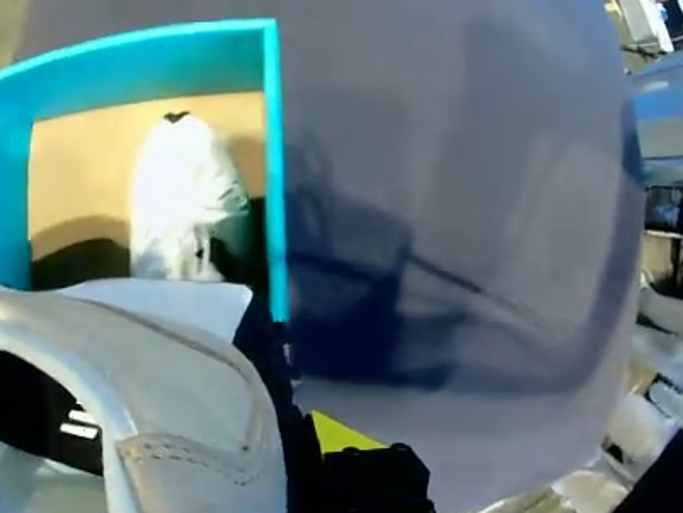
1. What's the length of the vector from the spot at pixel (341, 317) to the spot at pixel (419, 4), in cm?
39.6 centimeters
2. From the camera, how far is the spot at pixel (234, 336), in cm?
10.0 centimeters
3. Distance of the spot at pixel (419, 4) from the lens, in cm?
36.6 centimeters
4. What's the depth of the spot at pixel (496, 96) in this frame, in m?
0.397 meters
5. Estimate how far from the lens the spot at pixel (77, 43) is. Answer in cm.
28.6 centimeters
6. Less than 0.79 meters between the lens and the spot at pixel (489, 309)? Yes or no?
yes
